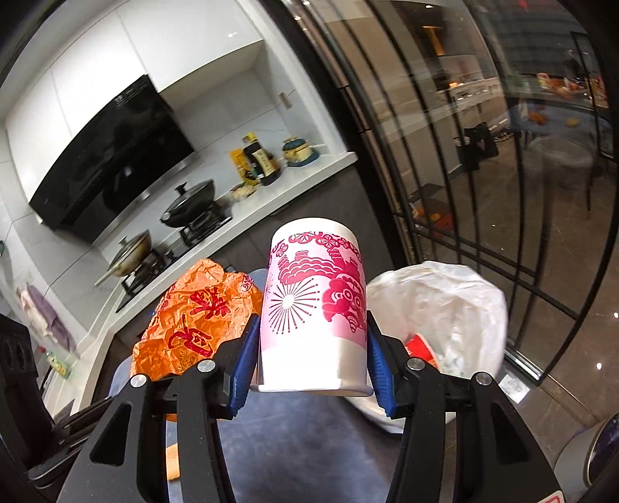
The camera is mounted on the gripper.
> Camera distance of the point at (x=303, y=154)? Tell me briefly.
The camera is 42.1 inches from the point at (x=303, y=154).
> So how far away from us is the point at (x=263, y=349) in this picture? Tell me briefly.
The camera is 3.8 inches from the point at (x=263, y=349).
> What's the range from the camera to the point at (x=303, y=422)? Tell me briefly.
I'd say 10.0 inches.
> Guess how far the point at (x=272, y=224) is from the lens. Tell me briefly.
Looks like 35.1 inches.
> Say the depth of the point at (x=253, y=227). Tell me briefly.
About 34.2 inches.
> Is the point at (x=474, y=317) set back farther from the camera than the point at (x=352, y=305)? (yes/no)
yes
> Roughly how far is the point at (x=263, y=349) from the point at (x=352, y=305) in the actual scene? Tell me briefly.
Looks like 1.7 inches.
